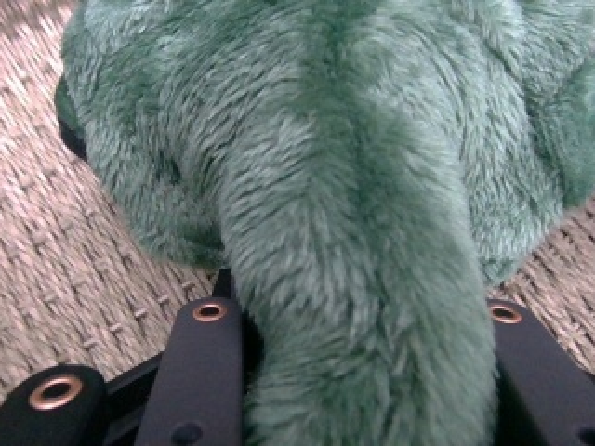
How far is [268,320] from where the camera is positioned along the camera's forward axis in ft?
0.23

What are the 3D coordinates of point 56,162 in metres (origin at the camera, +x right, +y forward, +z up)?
(-0.108, 0.179, 0.027)

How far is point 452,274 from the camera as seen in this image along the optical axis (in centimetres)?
6.4

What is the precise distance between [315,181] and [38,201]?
155 millimetres

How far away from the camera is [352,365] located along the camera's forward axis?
60mm

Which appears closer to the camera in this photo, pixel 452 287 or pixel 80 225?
pixel 452 287

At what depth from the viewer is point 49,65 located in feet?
0.64

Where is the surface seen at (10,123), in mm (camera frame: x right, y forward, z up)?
(-132, 184, 46)

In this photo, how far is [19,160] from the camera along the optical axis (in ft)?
0.59

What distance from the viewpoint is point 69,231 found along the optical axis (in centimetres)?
17.0

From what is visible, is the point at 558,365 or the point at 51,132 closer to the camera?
the point at 558,365

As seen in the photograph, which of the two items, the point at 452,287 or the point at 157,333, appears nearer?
the point at 452,287

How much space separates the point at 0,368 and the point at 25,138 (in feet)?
0.33

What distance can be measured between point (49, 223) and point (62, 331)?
4.6 centimetres

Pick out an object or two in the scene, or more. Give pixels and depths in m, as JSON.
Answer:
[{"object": "woven basket", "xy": [2, 223], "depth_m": 0.170}, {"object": "green plush toy", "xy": [348, 214], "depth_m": 0.067}]

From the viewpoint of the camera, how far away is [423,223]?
6.6 centimetres

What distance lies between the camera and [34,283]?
0.534ft

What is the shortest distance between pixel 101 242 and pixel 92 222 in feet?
0.03
